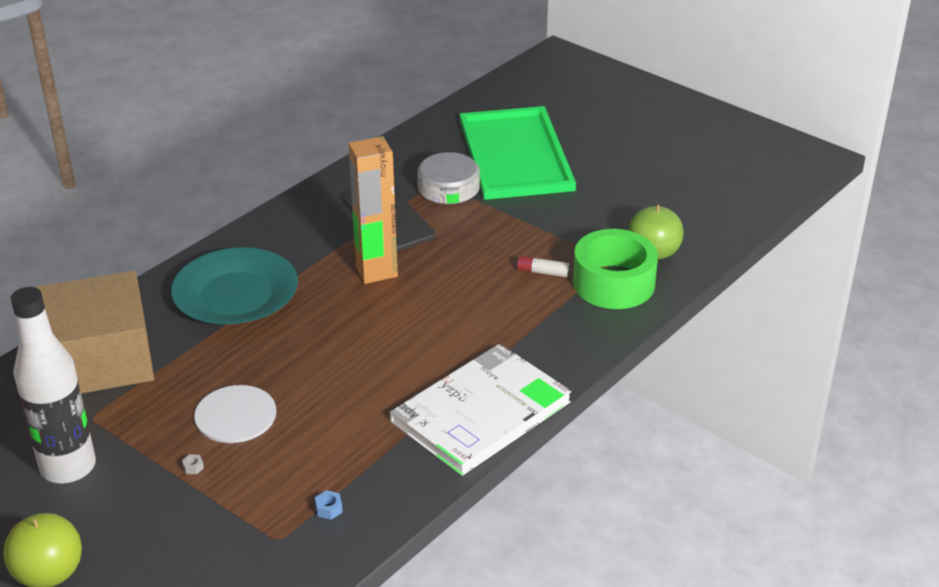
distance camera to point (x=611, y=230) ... 6 ft
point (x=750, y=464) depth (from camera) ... 8 ft
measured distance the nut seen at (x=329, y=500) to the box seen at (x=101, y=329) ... 1 ft
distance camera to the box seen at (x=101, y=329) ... 5 ft
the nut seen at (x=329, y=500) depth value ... 5 ft
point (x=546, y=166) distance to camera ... 7 ft
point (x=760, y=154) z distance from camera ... 7 ft
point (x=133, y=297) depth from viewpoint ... 5 ft
